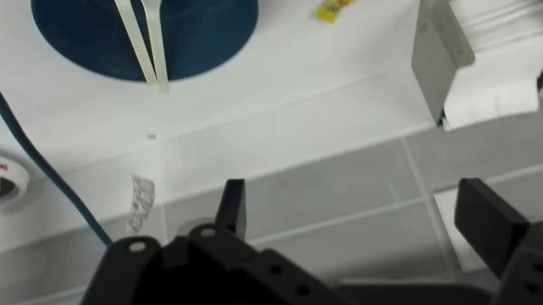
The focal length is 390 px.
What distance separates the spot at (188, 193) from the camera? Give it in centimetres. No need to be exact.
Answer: 68
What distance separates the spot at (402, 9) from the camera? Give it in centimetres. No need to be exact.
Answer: 48
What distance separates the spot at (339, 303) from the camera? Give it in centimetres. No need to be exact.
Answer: 8
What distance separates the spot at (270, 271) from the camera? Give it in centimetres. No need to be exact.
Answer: 9
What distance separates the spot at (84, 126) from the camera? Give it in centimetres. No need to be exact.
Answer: 57
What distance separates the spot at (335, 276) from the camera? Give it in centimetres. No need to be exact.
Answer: 62
